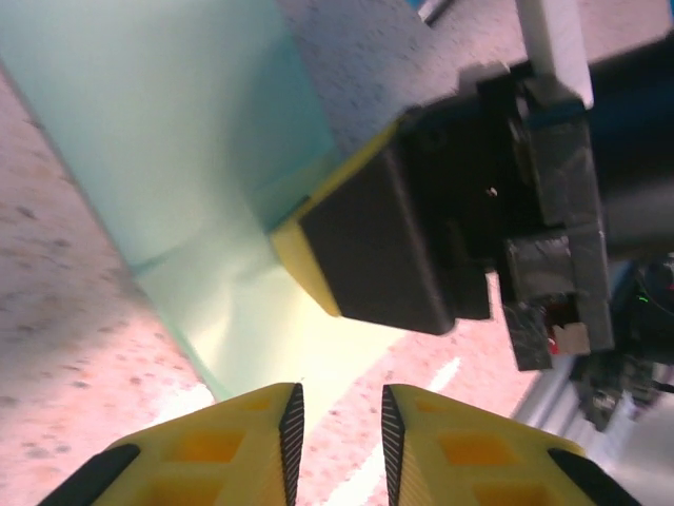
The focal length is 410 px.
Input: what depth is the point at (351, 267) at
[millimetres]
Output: 122 mm
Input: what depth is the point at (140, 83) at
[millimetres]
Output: 132 mm
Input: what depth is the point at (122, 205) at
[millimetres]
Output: 129 mm
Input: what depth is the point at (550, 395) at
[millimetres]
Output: 289 mm
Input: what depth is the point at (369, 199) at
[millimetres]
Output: 108 mm
